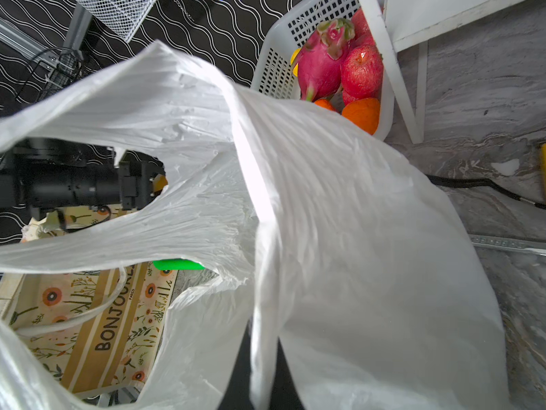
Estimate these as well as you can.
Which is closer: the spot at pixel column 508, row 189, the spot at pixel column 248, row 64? spot at pixel column 508, row 189
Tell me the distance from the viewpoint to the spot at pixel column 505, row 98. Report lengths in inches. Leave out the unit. 11.2
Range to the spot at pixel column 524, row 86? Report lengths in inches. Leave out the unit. 10.9
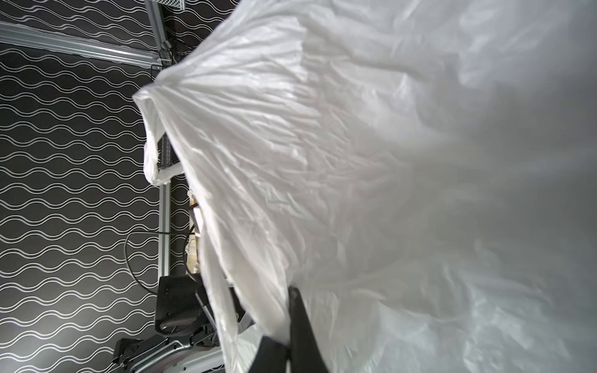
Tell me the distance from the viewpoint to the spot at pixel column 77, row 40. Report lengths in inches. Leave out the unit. 25.1
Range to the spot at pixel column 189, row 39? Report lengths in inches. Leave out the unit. 26.2
